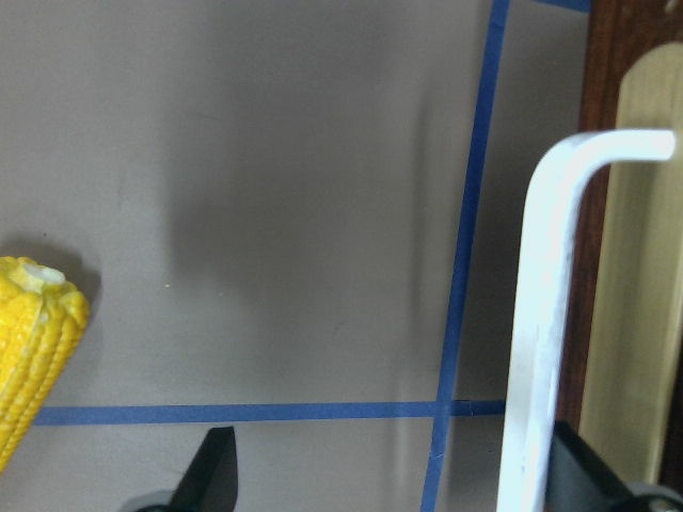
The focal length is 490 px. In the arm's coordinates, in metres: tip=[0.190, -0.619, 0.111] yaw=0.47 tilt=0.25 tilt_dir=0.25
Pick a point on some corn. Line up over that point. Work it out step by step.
Corn: at (44, 309)
Spot straight below the gripper: (316, 329)
Offset right in the picture ≈ -0.118 m
Offset up in the picture ≈ 0.033 m
Picture right, in the arm's axes = (cos(yaw), sin(yaw)) = (cos(0.47), sin(0.47)) = (0.892, 0.453)
Picture up, in the arm's axes = (-sin(yaw), cos(yaw)) = (-0.453, 0.892)
Move = offset right × picture right + offset up × picture up = -0.118 × (0.892, 0.453) + 0.033 × (-0.453, 0.892) = (-0.120, -0.024) m
Target = tip + move = (0.190, -0.619) + (-0.120, -0.024) = (0.070, -0.643) m
Distance to move = √((-0.120)² + (-0.024)²) = 0.122 m
Lined up already (within 0.02 m)? 0.122 ≥ 0.02, so no
